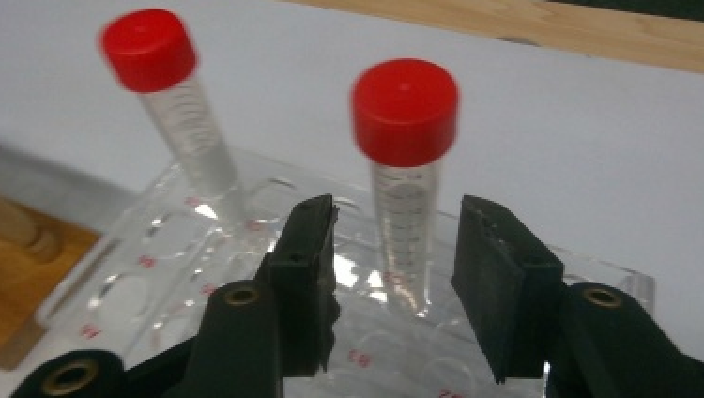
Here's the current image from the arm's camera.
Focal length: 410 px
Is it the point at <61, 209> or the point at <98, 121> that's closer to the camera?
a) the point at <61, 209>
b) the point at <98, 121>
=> a
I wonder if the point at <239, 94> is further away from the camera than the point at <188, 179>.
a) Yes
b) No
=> a
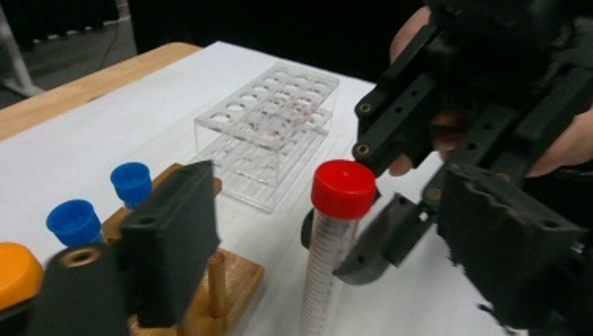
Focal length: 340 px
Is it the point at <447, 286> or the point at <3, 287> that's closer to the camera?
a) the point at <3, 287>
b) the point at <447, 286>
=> a
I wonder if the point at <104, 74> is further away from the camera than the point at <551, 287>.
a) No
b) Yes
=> b
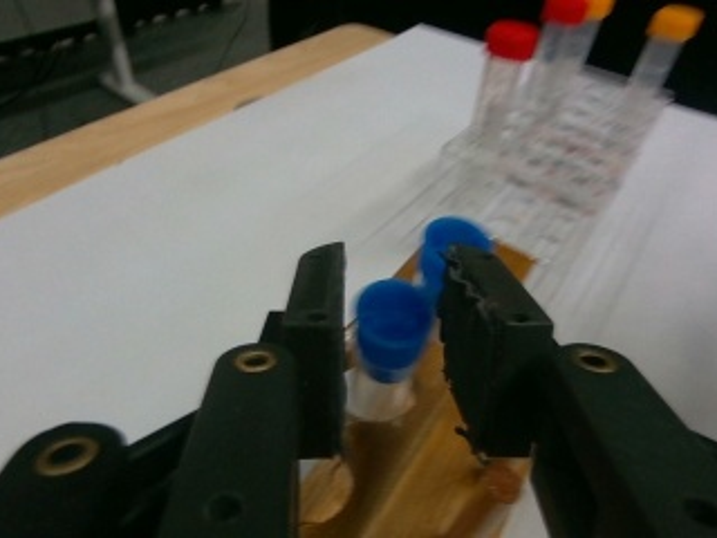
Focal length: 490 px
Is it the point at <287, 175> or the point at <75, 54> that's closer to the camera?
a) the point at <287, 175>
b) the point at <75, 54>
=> a
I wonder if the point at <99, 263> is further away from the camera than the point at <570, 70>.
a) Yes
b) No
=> b
